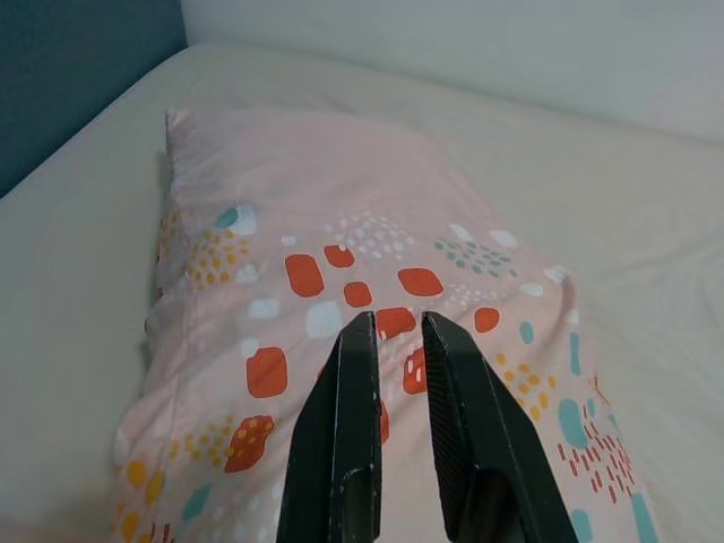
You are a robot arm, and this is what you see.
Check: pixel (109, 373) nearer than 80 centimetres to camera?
yep

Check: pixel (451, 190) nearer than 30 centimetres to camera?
nope

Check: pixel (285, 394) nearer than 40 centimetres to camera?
yep

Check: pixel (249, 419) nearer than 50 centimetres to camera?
yep

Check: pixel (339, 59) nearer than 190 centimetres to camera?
yep

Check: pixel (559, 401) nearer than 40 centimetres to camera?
yep

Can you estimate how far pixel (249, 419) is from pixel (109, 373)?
about 24.0 centimetres

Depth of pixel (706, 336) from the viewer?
about 54.1 centimetres

